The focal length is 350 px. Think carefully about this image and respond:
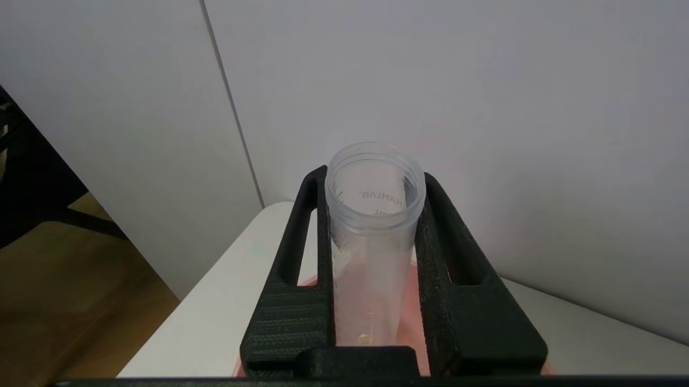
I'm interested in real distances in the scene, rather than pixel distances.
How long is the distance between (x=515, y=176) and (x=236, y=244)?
23.6 centimetres

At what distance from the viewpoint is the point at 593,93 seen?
0.162 metres

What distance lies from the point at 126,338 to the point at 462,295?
1262 millimetres

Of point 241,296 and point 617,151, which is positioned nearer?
point 617,151

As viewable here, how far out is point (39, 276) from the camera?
1238 mm

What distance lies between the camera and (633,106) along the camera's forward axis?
158 mm

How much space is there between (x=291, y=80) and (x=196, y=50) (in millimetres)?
79

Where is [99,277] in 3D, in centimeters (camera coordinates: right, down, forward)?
(-85.2, 30.4, 121.2)

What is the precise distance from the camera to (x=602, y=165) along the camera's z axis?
0.599 feet

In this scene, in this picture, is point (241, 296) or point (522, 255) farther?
point (241, 296)

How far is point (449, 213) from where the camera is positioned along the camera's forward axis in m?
0.103

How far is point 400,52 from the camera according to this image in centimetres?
19.0

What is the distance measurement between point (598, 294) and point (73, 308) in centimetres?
142.6

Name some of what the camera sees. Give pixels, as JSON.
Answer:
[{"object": "slim clear test tube", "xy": [371, 242]}]

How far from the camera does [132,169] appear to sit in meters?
0.456

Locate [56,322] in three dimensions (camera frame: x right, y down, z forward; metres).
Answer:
(-0.914, 0.424, 1.103)

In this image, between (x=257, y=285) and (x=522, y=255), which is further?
(x=257, y=285)

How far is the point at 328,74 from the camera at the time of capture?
0.724ft
